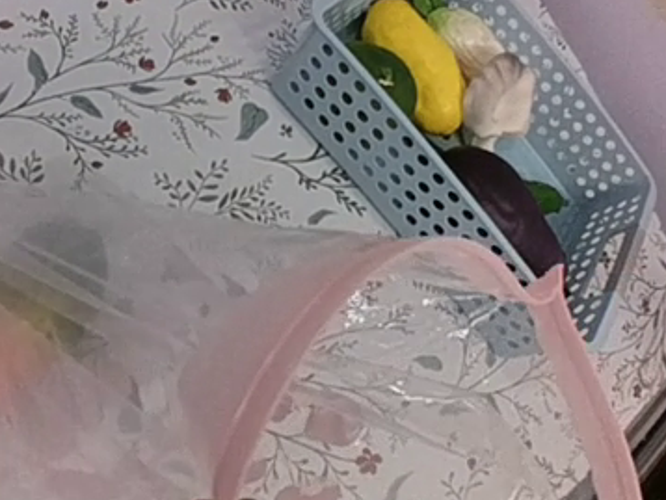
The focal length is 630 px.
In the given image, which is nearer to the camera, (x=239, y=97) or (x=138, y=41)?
(x=138, y=41)

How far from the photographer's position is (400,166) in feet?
1.310

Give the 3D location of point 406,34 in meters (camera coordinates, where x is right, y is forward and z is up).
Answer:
(0.058, 0.452, 0.158)

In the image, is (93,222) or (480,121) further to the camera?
(480,121)

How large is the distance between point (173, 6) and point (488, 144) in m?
0.264

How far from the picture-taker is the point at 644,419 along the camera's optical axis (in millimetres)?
545

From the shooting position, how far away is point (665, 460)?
545mm

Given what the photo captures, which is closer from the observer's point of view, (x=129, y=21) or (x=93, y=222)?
(x=93, y=222)

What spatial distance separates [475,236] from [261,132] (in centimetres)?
15.6

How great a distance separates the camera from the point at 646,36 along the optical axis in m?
0.662

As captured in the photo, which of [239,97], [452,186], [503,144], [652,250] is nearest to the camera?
[452,186]

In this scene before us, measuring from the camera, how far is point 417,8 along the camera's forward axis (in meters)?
0.478

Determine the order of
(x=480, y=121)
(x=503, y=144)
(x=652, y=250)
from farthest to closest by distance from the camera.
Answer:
1. (x=652, y=250)
2. (x=503, y=144)
3. (x=480, y=121)

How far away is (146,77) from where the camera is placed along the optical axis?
0.385m

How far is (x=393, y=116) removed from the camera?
1.232ft

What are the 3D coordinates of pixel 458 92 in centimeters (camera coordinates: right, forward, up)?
(9.5, 45.6, 11.5)

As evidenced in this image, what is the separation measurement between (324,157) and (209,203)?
0.097 metres

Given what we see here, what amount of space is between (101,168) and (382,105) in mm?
171

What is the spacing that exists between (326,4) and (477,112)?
14.9cm

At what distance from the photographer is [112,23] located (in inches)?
15.11

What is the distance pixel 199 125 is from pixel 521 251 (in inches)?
8.89

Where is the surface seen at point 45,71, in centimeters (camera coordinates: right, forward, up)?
(-17.4, 34.9, 10.9)

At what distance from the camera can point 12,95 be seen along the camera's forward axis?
33.4cm
